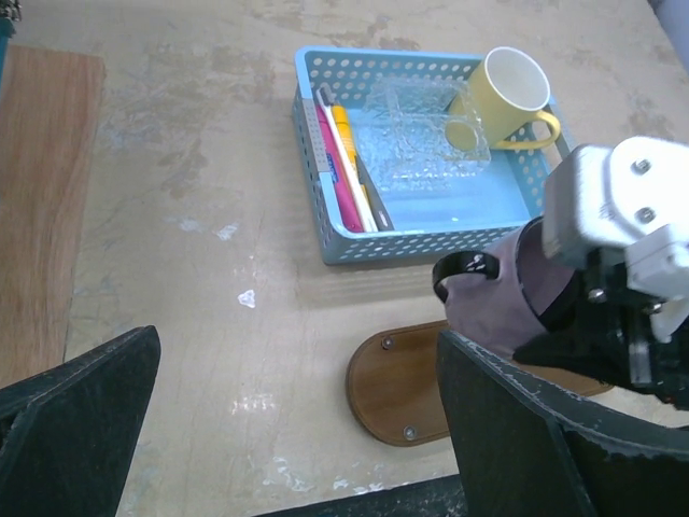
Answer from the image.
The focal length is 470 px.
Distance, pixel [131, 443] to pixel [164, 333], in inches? Just about 11.4in.
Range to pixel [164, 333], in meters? It's 0.393m away.
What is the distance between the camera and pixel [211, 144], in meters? About 0.479m from the camera.
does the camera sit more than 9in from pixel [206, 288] yes
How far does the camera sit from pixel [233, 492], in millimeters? Roughly 363mm.
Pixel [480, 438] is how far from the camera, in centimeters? Approximately 10.9cm.
